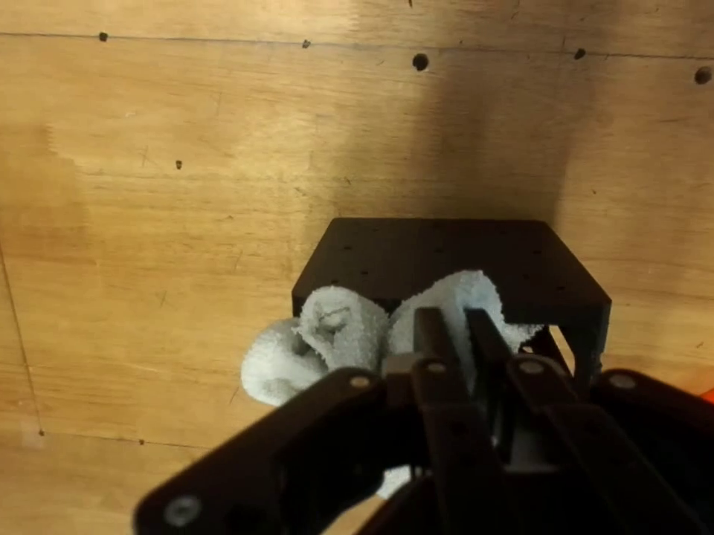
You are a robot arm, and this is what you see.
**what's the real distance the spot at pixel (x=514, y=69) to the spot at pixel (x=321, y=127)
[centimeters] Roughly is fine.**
around 12 cm

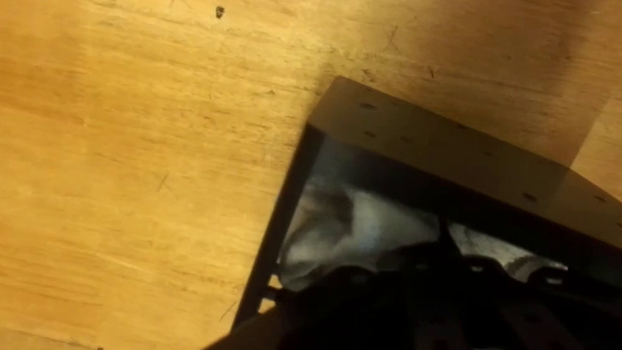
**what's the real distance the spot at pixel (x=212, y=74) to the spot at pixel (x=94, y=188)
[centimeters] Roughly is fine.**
around 10 cm

